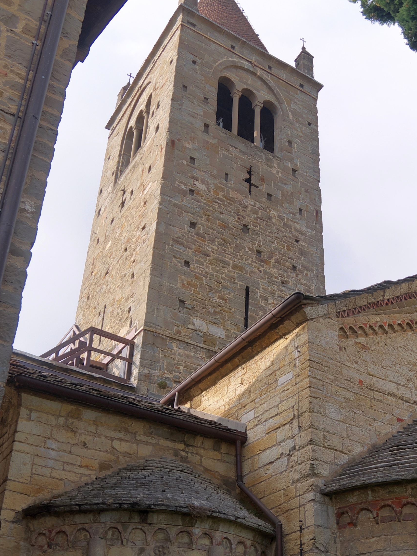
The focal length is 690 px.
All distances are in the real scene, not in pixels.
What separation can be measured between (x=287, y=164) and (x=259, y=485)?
1461cm

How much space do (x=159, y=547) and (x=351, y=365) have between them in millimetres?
4299

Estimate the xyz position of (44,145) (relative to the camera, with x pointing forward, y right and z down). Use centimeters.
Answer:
(628, -141, -113)

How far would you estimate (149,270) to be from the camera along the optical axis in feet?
58.5

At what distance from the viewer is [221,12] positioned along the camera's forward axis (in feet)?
87.1

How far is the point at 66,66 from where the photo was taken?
22.4 feet

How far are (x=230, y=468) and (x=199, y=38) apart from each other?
16796mm

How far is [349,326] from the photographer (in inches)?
436

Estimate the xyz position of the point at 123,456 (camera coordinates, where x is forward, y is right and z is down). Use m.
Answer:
(9.81, -1.22, 2.56)

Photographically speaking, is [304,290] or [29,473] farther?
[304,290]

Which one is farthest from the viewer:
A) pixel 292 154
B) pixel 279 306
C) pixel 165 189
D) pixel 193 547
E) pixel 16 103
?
pixel 292 154

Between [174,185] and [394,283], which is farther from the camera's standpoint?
[174,185]

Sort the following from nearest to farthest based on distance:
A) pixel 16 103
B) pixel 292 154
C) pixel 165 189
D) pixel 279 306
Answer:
1. pixel 16 103
2. pixel 279 306
3. pixel 165 189
4. pixel 292 154

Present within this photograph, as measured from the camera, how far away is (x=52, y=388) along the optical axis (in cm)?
932

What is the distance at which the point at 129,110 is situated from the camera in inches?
1012

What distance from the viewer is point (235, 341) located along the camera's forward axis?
11.8 meters

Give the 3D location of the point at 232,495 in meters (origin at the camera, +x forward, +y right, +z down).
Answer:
(10.35, 0.36, 3.33)

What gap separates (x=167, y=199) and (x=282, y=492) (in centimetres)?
1124

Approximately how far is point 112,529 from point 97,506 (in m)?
0.33

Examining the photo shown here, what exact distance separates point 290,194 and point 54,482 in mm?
15033

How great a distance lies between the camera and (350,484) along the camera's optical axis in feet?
29.0

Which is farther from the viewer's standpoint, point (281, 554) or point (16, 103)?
point (281, 554)

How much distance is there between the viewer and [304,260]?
2124 centimetres
